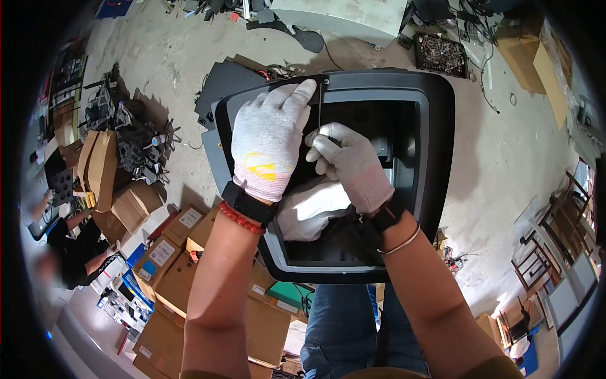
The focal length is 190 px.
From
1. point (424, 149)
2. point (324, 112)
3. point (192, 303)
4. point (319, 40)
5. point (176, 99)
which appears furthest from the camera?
point (176, 99)

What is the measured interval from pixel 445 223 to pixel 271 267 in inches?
40.33

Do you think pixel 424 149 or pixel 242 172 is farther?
pixel 424 149

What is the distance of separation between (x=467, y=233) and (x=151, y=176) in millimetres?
2082

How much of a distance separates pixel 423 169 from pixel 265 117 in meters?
0.23

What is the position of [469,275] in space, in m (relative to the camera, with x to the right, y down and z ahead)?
(1.260, 0.594, 1.109)

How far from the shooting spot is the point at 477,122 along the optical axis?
2.000 feet

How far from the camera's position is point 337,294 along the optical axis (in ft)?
1.56

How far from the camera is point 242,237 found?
0.653ft

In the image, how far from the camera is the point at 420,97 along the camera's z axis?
0.663 feet

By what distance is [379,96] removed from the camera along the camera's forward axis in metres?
0.21

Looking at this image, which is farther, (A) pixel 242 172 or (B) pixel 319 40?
(B) pixel 319 40

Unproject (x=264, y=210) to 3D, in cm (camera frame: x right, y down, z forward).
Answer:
(-5.6, 0.9, 21.0)

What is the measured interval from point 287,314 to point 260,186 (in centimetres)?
101.9

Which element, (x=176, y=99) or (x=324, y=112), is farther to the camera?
(x=176, y=99)

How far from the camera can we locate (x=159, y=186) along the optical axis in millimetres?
1081

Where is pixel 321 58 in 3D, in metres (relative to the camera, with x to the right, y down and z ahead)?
(0.029, -0.593, 0.637)

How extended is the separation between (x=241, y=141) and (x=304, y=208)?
0.876 feet

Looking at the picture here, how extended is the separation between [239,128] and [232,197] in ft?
0.24

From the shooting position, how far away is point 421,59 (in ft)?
1.70

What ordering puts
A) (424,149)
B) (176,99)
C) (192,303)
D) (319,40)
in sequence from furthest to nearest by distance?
(176,99)
(319,40)
(424,149)
(192,303)

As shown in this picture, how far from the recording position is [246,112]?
177mm

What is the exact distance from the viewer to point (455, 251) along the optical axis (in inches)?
41.57
